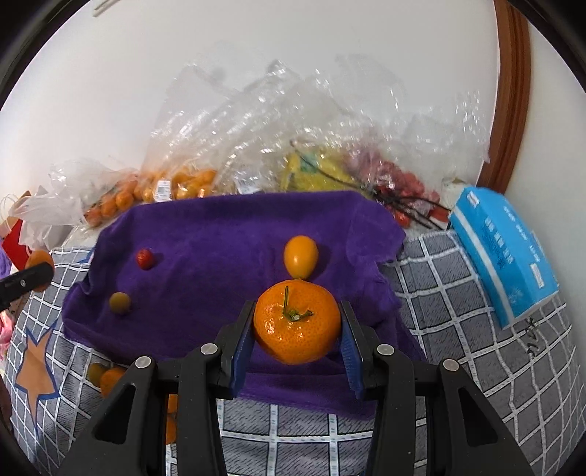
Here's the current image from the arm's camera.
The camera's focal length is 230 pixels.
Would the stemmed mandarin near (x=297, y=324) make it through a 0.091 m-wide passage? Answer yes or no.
yes

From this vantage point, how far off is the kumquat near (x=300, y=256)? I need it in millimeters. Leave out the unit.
201

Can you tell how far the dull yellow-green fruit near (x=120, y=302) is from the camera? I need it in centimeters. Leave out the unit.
17.9

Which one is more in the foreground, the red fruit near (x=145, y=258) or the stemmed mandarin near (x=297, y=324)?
stemmed mandarin

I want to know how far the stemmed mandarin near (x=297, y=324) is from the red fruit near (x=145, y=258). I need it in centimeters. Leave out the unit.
22.5

